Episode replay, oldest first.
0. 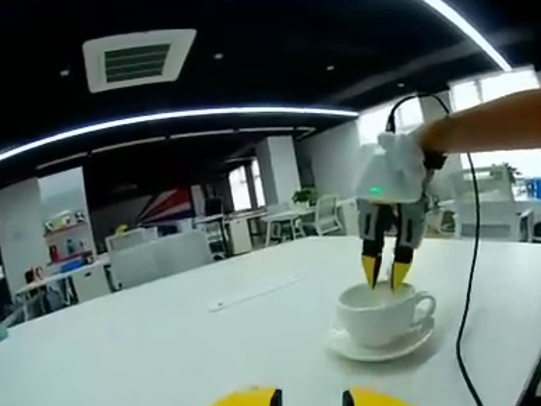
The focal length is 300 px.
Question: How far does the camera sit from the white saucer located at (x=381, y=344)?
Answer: 30cm

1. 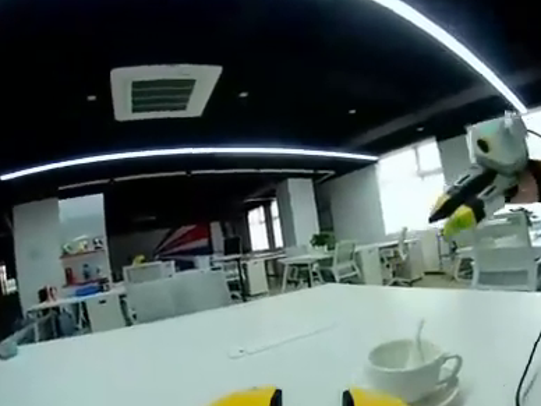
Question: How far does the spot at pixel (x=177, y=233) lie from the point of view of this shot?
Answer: 522cm

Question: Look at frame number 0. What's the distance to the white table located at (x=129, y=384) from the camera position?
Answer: 34cm

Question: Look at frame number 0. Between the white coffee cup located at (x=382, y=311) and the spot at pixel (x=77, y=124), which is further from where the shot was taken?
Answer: the spot at pixel (x=77, y=124)

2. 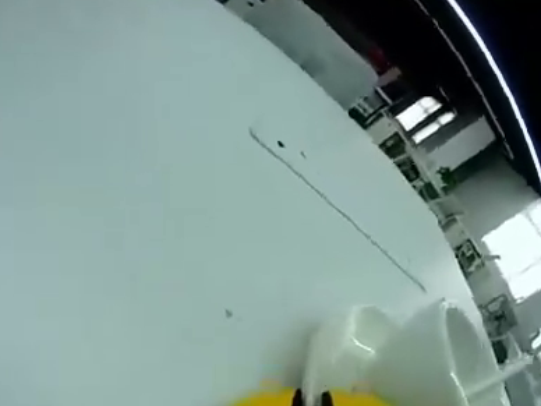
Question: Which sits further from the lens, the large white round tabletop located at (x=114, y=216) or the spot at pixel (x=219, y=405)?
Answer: the large white round tabletop located at (x=114, y=216)

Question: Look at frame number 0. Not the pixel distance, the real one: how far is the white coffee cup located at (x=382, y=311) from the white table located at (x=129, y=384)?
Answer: 37cm

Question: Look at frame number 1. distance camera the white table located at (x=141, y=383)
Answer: 46cm

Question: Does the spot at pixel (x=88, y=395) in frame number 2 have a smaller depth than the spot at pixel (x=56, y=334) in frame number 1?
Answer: yes

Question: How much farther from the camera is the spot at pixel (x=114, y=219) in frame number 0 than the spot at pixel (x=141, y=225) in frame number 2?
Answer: 465cm

